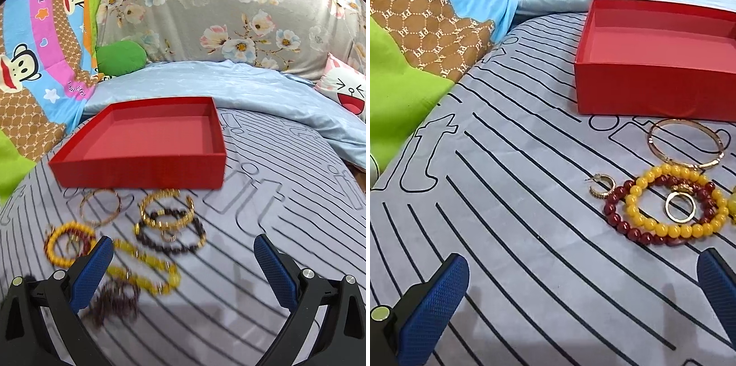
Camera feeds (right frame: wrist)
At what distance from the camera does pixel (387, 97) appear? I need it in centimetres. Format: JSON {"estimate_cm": 27.0}
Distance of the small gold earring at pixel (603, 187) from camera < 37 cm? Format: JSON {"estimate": true}
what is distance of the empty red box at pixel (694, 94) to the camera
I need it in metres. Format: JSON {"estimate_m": 0.193}
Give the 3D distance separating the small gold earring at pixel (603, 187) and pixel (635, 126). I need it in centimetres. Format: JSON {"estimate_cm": 6.8}
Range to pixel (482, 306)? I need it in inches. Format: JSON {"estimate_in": 5.5}
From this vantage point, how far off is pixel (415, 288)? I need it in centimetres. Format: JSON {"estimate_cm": 8.7}
